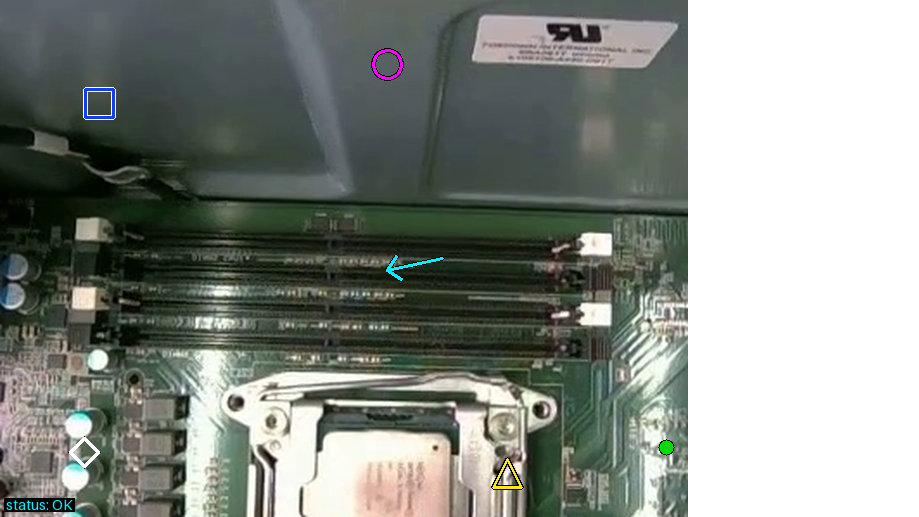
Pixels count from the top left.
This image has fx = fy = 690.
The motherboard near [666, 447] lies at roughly 20 cm from the camera.
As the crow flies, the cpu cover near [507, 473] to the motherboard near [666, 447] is 5 cm.
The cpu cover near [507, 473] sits 20 cm from the camera.
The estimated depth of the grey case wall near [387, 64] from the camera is 12 cm.
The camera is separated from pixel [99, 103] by 16 cm.
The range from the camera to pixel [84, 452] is 21 cm.
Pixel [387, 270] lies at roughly 21 cm from the camera.
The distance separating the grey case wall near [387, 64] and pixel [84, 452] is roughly 16 cm.
